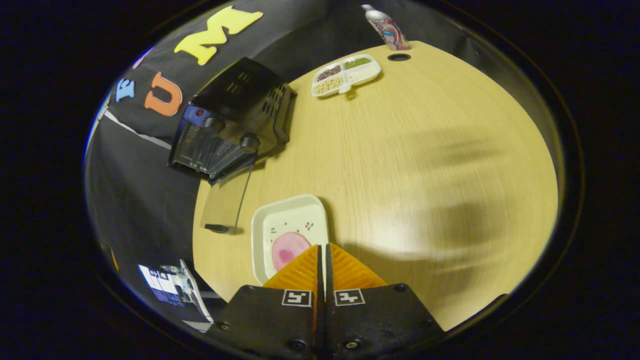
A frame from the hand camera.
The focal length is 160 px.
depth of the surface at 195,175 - 0.382 m.
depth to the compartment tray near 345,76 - 0.239 m.
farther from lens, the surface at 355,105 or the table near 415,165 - The surface at 355,105.
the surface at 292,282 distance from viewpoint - 0.084 m.
